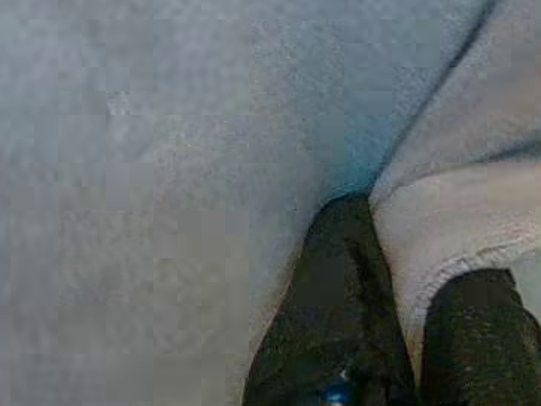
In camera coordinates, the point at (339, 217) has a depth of 83 millimetres.
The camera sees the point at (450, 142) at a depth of 86 millimetres.
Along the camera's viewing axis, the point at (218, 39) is 71 millimetres out.
